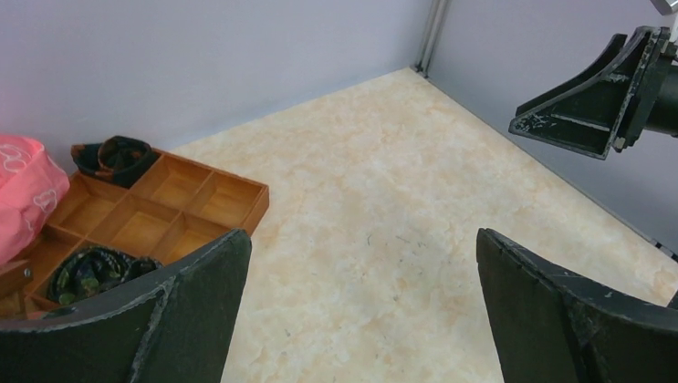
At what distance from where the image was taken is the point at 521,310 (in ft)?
0.344

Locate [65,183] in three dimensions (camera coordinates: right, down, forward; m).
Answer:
(-0.358, -0.010, 0.533)

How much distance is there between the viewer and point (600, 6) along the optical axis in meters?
0.648

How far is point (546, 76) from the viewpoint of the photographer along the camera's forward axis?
775mm

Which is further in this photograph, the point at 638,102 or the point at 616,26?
the point at 616,26

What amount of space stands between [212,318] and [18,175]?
1.659 ft

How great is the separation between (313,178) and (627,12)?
1.956 ft

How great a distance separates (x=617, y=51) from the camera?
36.2 cm

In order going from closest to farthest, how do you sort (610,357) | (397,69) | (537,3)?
(610,357), (537,3), (397,69)

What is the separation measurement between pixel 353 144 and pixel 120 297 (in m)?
0.684

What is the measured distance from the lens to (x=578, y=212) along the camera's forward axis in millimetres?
699

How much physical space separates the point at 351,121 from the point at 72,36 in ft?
1.535

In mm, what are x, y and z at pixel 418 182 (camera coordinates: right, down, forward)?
(144, -16, 706)

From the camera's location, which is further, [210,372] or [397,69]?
[397,69]

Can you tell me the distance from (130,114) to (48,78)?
11.7 cm

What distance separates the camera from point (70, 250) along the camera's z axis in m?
0.527

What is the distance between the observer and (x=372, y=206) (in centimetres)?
65.8

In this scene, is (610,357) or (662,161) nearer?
(610,357)

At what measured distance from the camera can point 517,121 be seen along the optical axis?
337mm

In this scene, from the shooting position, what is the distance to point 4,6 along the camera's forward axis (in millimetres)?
460

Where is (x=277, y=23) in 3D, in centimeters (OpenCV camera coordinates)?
(-10.5, -29.2, 68.5)

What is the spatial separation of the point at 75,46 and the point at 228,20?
0.700 ft

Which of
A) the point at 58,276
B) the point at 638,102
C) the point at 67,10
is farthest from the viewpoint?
the point at 67,10
